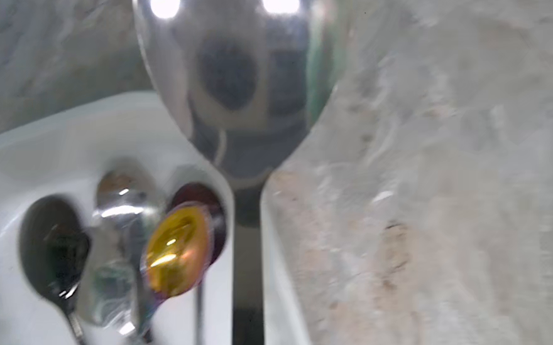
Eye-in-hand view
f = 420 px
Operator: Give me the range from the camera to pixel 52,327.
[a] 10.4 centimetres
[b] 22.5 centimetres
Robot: b
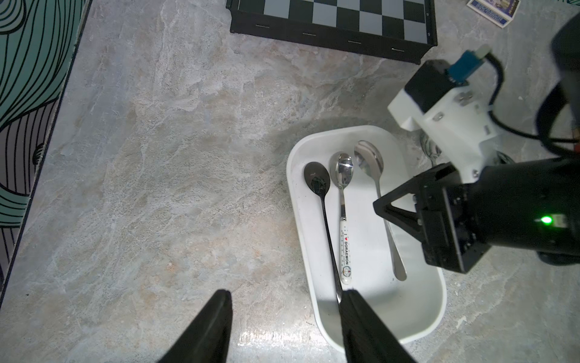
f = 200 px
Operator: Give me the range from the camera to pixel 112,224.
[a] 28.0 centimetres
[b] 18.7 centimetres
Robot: a
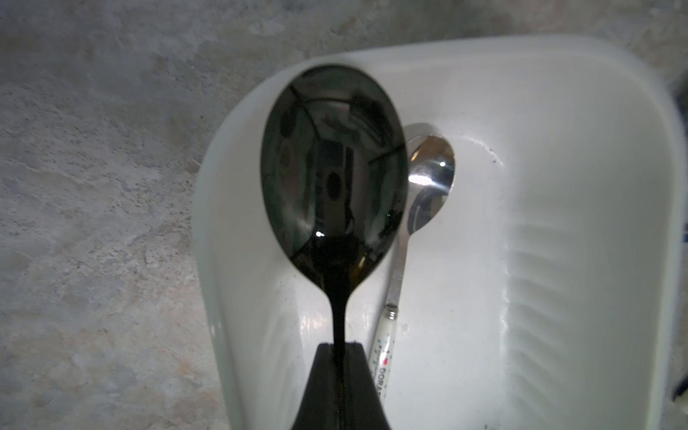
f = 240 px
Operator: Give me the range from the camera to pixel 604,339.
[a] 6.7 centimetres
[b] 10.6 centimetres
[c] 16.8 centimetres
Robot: b
